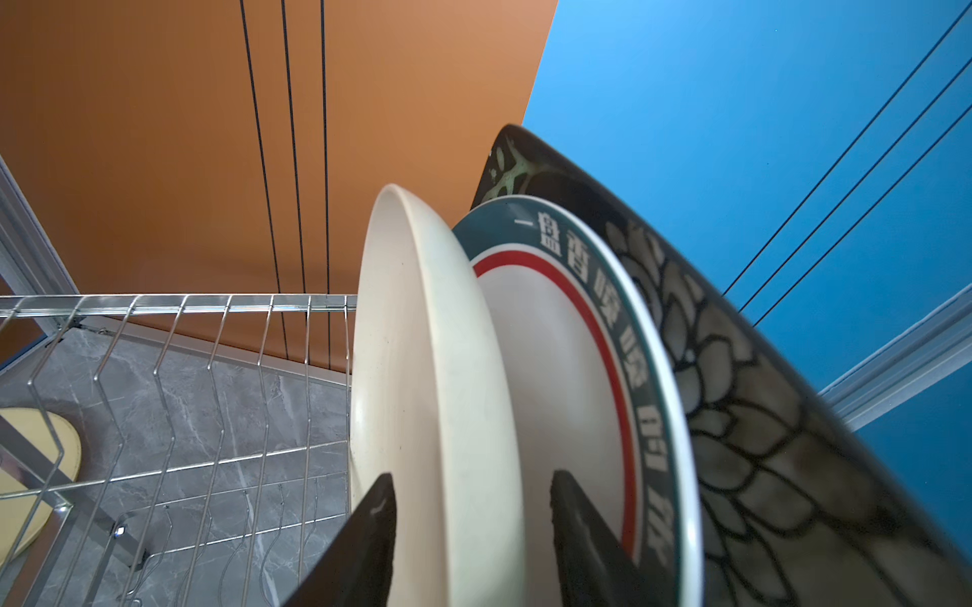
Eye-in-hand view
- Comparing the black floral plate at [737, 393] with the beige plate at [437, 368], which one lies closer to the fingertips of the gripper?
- the beige plate
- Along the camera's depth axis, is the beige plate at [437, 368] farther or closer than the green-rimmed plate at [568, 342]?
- closer
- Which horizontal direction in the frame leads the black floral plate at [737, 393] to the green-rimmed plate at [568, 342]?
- left
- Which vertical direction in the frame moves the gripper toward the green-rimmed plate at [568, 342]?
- up
